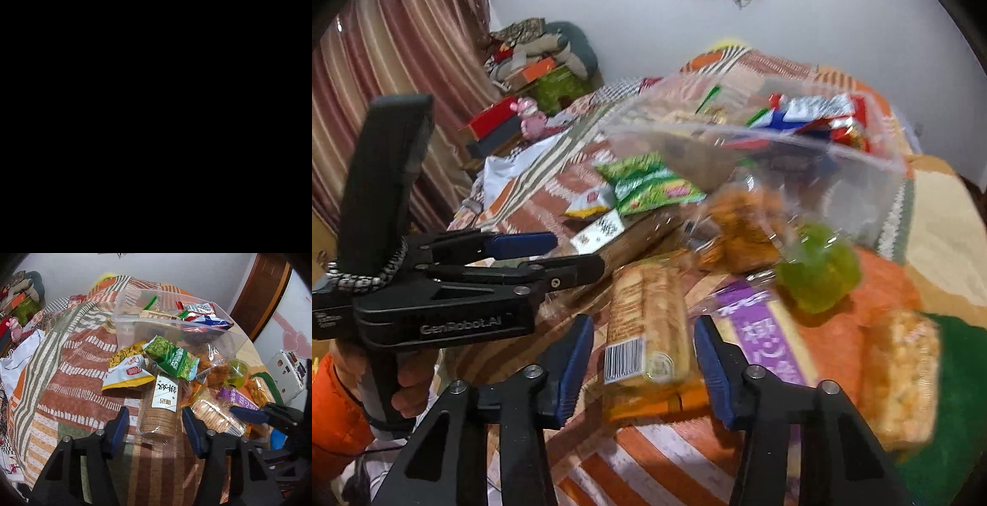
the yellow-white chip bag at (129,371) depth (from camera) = 14.0 cm
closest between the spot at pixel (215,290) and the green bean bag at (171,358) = The green bean bag at (171,358)
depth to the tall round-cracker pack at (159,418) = 11.0 cm
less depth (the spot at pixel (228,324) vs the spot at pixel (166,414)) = The spot at pixel (166,414)
